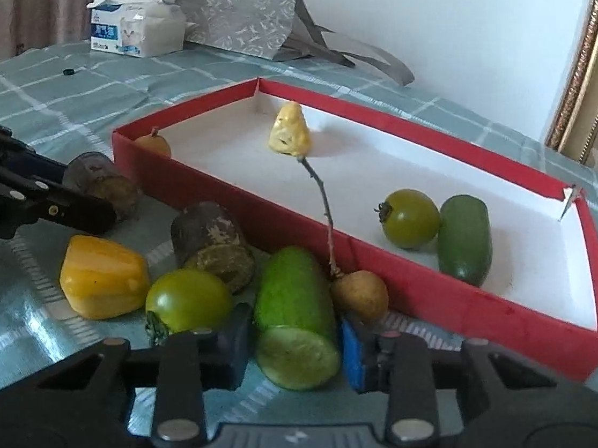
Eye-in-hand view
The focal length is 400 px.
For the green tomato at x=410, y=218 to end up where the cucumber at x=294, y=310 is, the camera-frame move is 6.5 cm left, 2.9 cm down and 9.4 cm back.
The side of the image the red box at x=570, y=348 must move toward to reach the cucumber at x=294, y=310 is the left.
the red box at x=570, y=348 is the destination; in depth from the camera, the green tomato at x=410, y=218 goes closer
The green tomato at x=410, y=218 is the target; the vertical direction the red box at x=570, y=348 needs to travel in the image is up.
